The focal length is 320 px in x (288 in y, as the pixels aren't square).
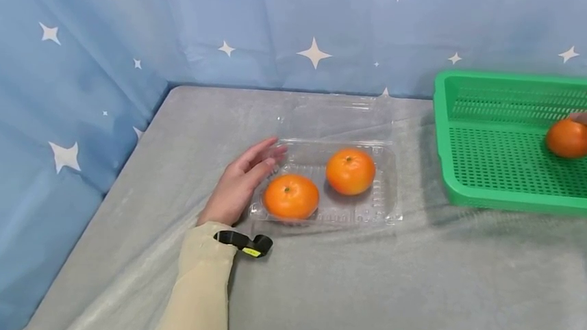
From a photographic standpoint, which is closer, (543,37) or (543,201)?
(543,201)

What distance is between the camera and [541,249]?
414mm

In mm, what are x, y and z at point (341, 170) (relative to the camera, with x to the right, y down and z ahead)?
(71, 9, 465)

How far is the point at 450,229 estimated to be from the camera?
1.479 ft

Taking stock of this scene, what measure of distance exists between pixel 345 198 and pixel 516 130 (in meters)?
0.346

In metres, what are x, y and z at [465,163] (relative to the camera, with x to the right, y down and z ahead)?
(0.290, -0.003, 0.512)

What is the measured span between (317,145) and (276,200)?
0.147 metres

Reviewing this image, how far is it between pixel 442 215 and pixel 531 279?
146 mm

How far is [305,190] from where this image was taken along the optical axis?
452mm

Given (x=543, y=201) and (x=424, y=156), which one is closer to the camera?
(x=543, y=201)

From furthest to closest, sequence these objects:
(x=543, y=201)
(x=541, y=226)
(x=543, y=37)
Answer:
(x=543, y=37) → (x=541, y=226) → (x=543, y=201)

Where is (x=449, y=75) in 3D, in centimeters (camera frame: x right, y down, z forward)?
(25.3, -16.2, 49.7)

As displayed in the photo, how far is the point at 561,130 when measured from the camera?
0.467 metres

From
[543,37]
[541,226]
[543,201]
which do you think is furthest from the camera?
[543,37]

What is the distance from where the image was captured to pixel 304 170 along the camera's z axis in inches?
21.55

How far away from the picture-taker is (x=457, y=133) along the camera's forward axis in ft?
1.806

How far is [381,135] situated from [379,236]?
212 mm

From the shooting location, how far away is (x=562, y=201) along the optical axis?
0.364 m

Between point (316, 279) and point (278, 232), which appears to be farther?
point (278, 232)

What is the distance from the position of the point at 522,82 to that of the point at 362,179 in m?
0.396

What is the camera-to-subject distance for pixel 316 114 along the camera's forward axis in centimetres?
62.1

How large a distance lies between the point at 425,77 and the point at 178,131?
474 mm

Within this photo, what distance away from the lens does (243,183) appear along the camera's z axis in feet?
1.524
